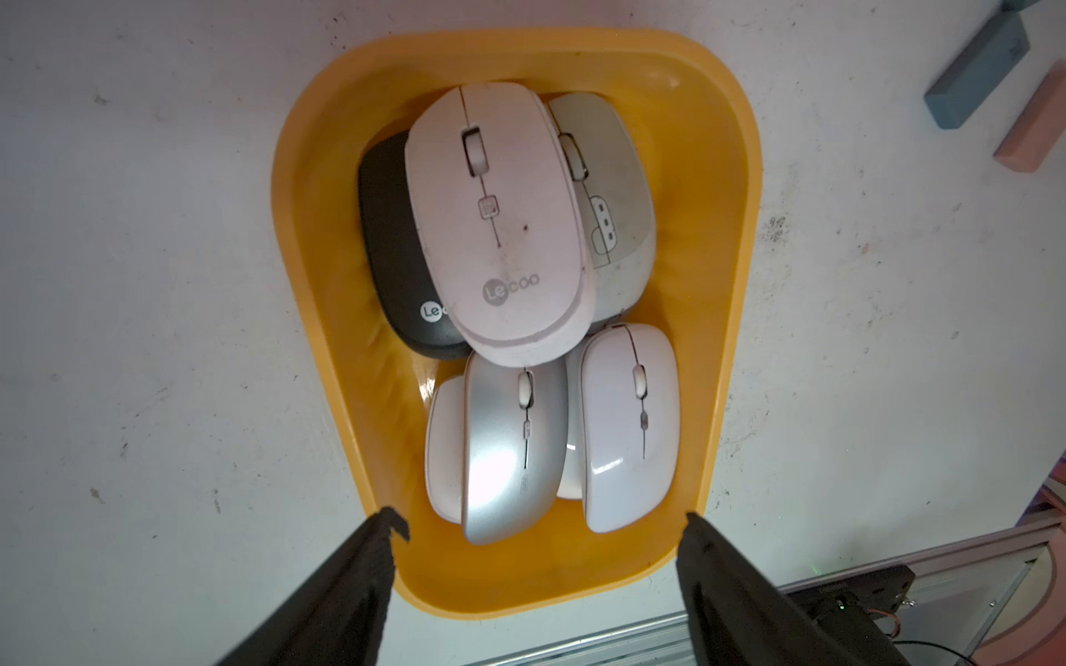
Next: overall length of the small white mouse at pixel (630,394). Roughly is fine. About 10 centimetres, I think.
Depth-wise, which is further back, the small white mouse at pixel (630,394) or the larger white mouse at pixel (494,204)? The small white mouse is the more distant one.
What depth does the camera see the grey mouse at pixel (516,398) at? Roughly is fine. The grey mouse at pixel (516,398) sits about 17 centimetres away.
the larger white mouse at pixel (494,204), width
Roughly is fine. That'd be about 6 centimetres.
